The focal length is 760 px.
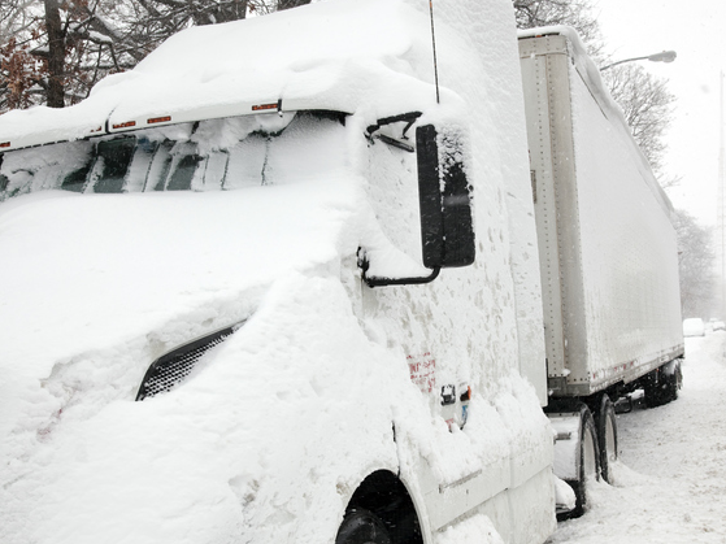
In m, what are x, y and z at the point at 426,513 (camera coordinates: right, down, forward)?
(0.27, 1.02, 3.21)

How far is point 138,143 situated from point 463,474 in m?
2.20

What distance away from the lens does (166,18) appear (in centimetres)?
1196

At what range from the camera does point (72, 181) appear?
3.77m

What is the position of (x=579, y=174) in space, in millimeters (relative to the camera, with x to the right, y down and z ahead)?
(1943, -873, 6731)

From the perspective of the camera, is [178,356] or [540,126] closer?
[178,356]

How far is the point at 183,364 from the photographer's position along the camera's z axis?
7.56ft

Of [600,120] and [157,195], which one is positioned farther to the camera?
[600,120]

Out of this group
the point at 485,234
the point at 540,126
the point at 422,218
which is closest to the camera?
the point at 422,218

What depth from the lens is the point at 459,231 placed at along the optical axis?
110 inches

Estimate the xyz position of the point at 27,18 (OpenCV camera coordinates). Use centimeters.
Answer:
(-554, -420, 1298)

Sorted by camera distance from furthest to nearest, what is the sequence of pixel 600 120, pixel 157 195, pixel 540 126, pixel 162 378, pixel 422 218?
pixel 600 120
pixel 540 126
pixel 157 195
pixel 422 218
pixel 162 378

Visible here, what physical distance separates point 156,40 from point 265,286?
34.6 feet

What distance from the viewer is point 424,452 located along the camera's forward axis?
3211 millimetres

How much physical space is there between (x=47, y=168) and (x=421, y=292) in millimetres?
1979

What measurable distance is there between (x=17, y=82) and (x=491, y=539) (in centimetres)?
782

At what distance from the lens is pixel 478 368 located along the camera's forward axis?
13.5 feet

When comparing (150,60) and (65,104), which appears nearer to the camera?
(150,60)

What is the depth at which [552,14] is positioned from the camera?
1829 centimetres

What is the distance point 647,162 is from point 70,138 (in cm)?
1071

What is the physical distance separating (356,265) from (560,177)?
411cm

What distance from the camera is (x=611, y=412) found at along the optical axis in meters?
8.35

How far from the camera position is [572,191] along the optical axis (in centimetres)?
658
